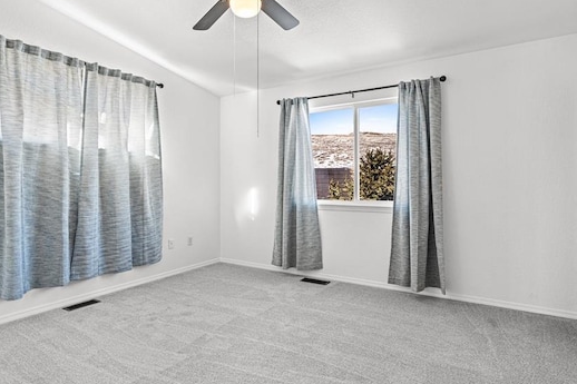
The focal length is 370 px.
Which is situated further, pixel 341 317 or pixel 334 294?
pixel 334 294

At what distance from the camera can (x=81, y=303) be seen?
3.56 m

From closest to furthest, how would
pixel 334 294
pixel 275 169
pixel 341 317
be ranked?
pixel 341 317 < pixel 334 294 < pixel 275 169

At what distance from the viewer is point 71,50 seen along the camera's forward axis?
3.55 m

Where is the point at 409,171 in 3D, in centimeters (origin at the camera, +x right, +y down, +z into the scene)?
(121, -20, 366)

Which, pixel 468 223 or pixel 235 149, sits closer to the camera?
pixel 468 223

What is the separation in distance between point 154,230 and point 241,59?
7.25 ft

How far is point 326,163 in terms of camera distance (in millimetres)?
4496

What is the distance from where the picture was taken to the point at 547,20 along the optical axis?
284 cm

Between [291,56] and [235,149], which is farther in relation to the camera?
[235,149]

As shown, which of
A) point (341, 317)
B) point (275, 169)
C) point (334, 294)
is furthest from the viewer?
point (275, 169)

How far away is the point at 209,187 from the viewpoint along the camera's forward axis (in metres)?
5.17

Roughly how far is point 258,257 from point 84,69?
9.80ft

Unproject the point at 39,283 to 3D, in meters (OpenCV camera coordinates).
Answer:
(-2.20, 0.81, 3.29)

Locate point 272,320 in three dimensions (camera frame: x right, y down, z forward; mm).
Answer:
(-135, 1078, 3125)

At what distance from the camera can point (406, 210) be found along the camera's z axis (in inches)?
146

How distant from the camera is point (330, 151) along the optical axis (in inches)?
176

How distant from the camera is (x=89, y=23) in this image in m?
3.62

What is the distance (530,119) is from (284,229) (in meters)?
2.77

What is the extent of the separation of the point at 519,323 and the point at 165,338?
2.78 metres

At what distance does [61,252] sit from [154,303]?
96 cm

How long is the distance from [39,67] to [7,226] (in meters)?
1.41

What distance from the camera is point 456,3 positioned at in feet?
9.02
